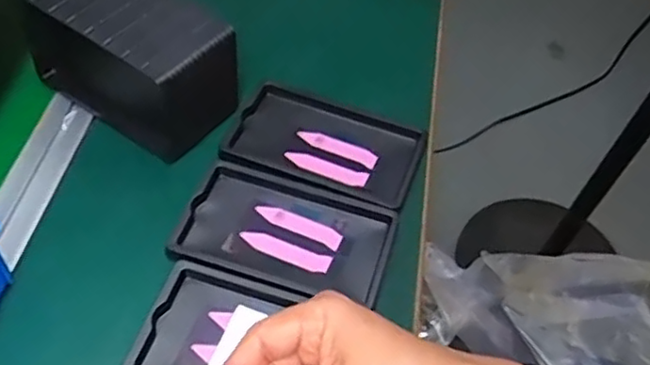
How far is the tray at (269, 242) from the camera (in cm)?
51.3
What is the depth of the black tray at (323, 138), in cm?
57.4
